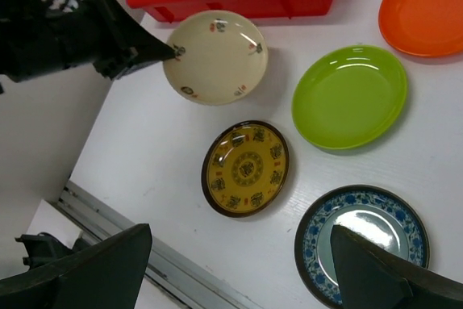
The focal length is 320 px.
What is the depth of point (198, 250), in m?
0.493
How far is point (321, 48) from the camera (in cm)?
46.9
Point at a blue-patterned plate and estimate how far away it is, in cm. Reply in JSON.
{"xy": [369, 210], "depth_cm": 37.8}
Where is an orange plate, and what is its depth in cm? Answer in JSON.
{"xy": [431, 28], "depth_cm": 38.9}
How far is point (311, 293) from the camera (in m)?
0.377
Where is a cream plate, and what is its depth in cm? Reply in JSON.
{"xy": [220, 64], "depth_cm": 46.5}
